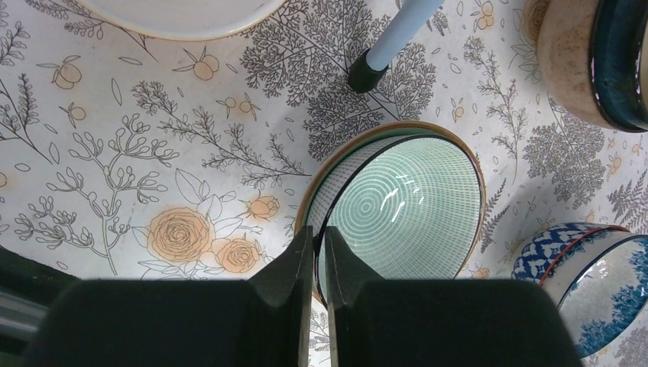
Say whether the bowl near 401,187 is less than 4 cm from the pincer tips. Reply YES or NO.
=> NO.
